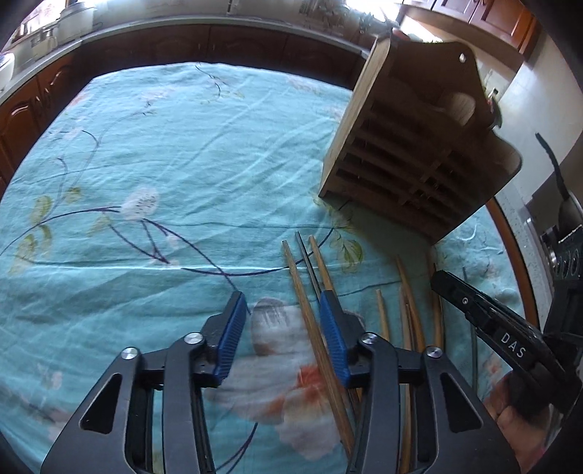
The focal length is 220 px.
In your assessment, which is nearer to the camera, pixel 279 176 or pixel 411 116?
pixel 411 116

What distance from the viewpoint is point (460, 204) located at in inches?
5.81

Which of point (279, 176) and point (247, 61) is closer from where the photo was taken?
point (279, 176)

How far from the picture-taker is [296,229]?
161 mm

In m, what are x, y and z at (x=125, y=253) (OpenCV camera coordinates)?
(-0.099, 0.009, 0.119)

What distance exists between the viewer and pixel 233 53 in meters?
0.746

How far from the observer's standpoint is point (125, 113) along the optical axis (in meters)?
0.187

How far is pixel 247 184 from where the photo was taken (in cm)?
17.1

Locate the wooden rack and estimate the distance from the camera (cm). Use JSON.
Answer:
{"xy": [411, 145], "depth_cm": 12.5}

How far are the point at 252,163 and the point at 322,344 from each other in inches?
5.90

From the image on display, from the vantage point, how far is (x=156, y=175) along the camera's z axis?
154 millimetres

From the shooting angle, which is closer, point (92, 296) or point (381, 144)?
point (92, 296)

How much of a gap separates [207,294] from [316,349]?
0.234 feet

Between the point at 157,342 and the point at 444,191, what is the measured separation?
0.227 m

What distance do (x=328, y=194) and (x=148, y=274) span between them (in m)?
0.152

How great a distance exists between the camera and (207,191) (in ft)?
0.520

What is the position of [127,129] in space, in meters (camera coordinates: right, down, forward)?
(-0.161, -0.115, 0.174)

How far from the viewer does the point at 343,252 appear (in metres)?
0.161
